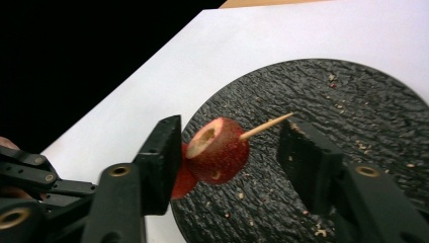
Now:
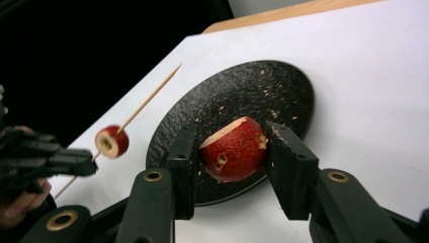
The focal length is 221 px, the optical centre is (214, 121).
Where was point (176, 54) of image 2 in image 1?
[191, 30]
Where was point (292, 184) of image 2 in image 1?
on the gripper
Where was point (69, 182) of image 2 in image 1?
hidden
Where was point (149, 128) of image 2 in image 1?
hidden
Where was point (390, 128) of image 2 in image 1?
out of view
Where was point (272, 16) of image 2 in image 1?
out of view
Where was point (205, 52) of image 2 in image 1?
[231, 32]
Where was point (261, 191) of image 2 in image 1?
out of view
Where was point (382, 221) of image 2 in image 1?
on the gripper
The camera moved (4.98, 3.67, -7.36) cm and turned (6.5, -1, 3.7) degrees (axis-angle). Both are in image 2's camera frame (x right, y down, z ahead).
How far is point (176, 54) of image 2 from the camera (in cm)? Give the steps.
Same point in image 1: (191, 30)
Lens distortion: small
Without the rotation = (191, 30) rotated by (-6.5, 1, -3.7) degrees = (191, 60)
Parallax in x = 191 - 176 = 15 px
Pixels from centre = 191 - 214 = -23 px
Depth = (focal length * move right - pixels from centre * move ahead) / parallax = (221 * 4.98 - (-23) * (-7.36)) / 15 = (1100.58 - 169.28) / 15 = 931.3 / 15 = 62.1 cm
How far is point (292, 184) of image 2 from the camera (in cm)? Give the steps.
Same point in image 1: it moves with the camera, so can't triangulate
Estimated depth ~ 7.2 cm
